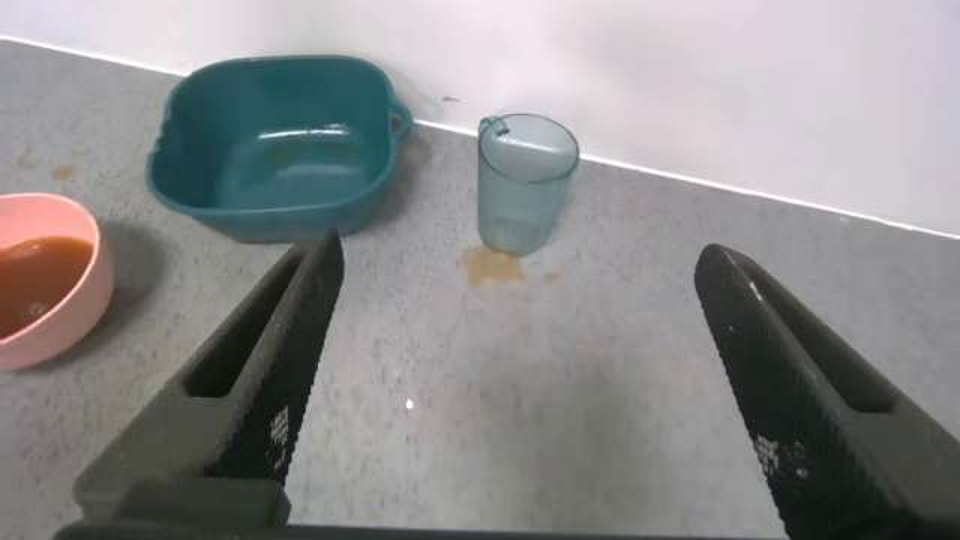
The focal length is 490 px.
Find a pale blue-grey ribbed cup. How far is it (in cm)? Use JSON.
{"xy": [524, 183], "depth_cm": 38.1}
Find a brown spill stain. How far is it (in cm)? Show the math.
Location: (495, 269)
Endpoints: (463, 268), (520, 261)
Size in pixels = √((520 − 463)² + (268 − 261)²) = 57 px
Real size ≈ 5.5 cm
Depth = focal length × real size / size in pixels = 490 × 5.5 / 57 = 47.3 cm
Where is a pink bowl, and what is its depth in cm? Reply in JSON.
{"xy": [86, 306], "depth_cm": 35.9}
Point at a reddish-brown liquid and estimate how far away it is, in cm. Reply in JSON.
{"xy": [27, 278], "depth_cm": 40.1}
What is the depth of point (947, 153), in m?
0.459
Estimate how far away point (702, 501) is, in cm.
35.5
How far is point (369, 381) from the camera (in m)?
0.393
